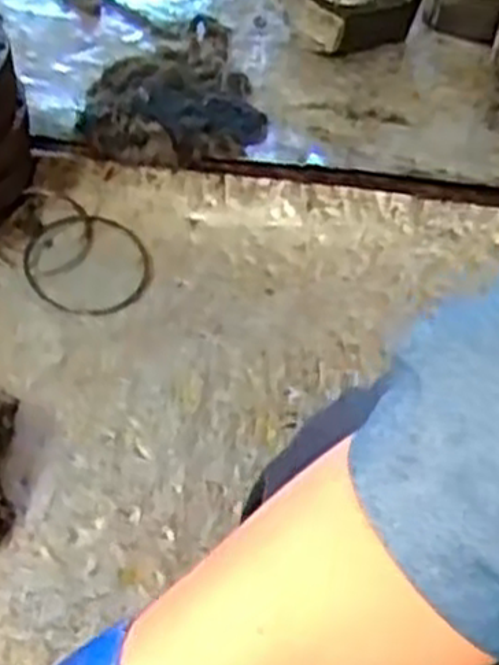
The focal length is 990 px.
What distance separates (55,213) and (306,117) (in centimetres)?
30.8

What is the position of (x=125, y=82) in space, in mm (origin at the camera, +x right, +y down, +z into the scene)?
(-137, -273, 1120)

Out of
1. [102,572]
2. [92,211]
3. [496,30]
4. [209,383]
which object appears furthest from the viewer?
[496,30]

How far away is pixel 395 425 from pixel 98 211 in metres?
0.797

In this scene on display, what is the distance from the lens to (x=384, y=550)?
0.921 ft

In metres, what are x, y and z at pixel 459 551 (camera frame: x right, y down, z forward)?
(0.059, 0.061, 0.272)

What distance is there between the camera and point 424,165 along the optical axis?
1.107 meters

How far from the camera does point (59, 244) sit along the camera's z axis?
40.50 inches

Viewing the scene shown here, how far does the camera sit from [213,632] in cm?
28.9

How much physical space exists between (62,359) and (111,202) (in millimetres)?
195

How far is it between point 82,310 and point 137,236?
0.104 metres

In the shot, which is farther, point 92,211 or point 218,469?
point 92,211

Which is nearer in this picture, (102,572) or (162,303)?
(102,572)

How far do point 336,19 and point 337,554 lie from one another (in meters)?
0.963

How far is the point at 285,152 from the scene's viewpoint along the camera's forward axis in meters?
1.110

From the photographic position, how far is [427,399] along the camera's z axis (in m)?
0.282

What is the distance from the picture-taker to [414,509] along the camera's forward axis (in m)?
0.276

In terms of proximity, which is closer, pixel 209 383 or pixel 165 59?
pixel 209 383

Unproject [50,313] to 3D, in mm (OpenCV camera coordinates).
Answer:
(-196, -18, 976)

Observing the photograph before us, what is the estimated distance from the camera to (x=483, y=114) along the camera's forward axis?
115.5 cm

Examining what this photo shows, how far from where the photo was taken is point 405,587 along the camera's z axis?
282 mm

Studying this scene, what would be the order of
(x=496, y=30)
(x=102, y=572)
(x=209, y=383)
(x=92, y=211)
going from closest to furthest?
(x=102, y=572)
(x=209, y=383)
(x=92, y=211)
(x=496, y=30)

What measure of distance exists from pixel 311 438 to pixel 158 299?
62.4 centimetres
